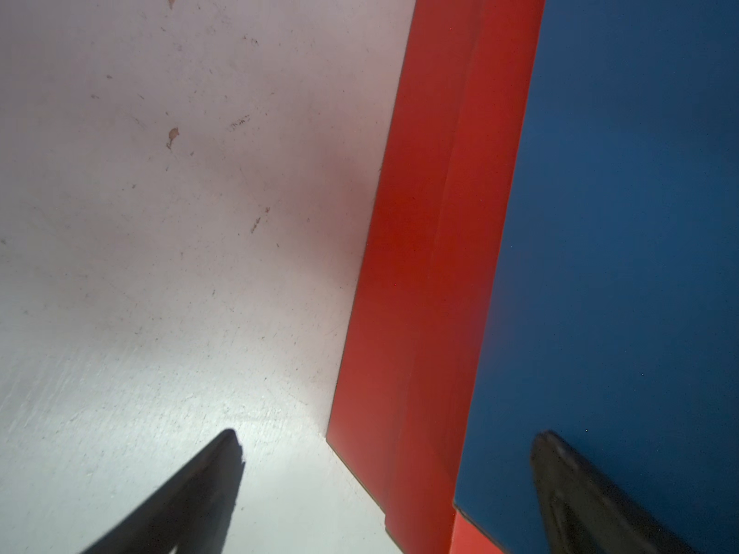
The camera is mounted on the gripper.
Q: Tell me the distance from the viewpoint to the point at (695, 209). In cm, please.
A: Roughly 7.6 centimetres.
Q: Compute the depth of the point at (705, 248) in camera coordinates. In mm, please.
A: Roughly 72 millimetres.
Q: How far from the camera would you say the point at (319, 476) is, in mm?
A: Roughly 221 millimetres.
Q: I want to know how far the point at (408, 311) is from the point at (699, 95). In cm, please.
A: Roughly 13.5 centimetres.
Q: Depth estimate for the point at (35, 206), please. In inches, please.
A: Roughly 5.4 inches.
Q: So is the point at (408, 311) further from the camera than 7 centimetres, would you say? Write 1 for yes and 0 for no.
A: 1
